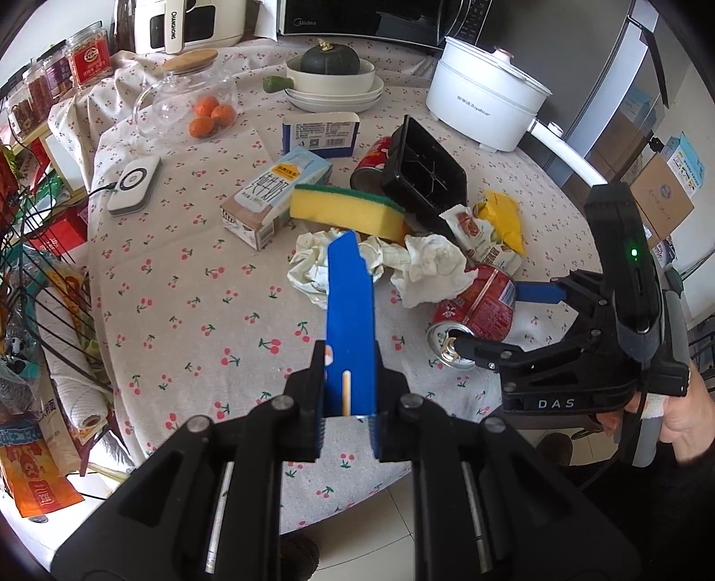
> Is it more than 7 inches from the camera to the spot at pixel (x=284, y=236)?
yes
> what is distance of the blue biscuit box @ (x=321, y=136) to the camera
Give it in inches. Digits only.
11.7
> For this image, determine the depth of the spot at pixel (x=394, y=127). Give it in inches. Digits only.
15.8
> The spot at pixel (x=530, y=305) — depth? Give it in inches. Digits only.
10.1
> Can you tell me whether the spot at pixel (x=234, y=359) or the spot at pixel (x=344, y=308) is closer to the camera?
spot at pixel (x=344, y=308)
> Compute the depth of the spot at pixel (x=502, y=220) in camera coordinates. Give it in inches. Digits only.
11.4
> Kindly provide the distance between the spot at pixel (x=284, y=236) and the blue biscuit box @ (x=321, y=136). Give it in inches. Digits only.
5.4
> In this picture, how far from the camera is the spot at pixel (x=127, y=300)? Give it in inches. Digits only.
7.8
